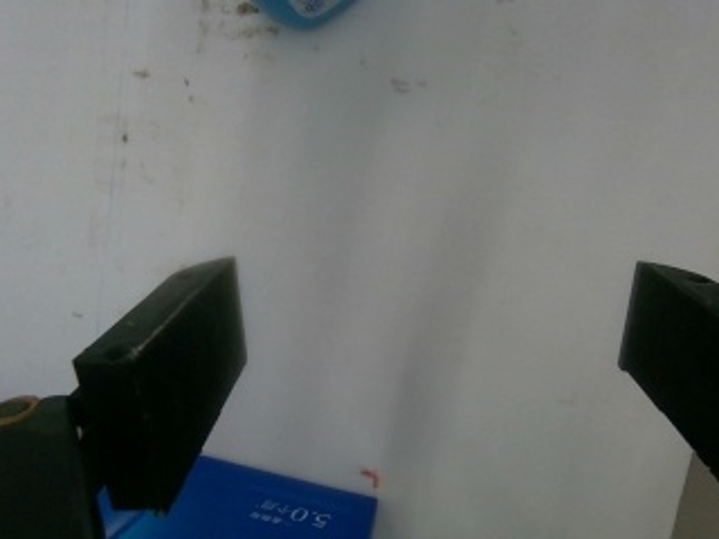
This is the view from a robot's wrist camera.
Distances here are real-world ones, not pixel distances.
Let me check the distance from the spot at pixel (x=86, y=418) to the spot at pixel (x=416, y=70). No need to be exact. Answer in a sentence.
The spot at pixel (x=416, y=70) lies at a distance from the spot at pixel (x=86, y=418) of about 0.20 metres.
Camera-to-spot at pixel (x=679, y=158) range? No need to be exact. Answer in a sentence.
Seen from the camera, the spot at pixel (x=679, y=158) lies at a depth of 0.21 metres.
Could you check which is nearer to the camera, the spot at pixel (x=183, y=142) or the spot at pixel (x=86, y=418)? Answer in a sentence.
Of the spot at pixel (x=183, y=142) and the spot at pixel (x=86, y=418), the camera is closer to the spot at pixel (x=86, y=418).
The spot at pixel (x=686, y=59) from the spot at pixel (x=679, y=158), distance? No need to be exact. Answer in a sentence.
The actual distance between the spot at pixel (x=686, y=59) and the spot at pixel (x=679, y=158) is close to 0.04 metres.
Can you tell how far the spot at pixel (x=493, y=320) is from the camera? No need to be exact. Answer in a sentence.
The camera sees the spot at pixel (x=493, y=320) at a depth of 0.22 metres.
